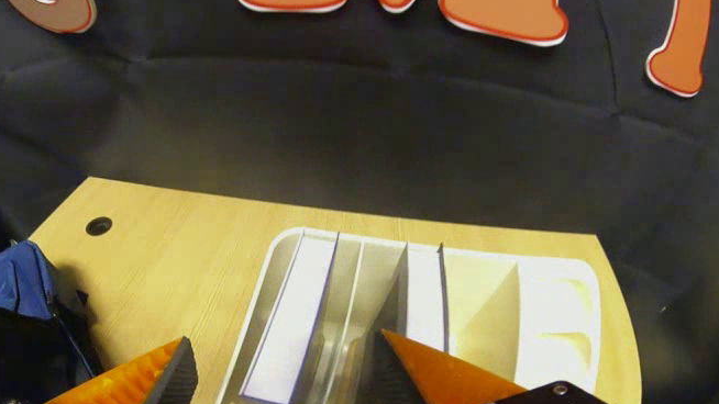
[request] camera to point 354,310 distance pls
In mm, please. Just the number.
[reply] 404
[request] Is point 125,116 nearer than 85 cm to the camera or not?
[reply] Yes
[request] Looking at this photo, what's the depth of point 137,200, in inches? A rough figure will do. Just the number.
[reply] 22
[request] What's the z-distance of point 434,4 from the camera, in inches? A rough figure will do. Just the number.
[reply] 12
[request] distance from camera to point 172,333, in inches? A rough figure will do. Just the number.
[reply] 15
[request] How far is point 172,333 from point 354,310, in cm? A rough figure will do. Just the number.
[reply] 23
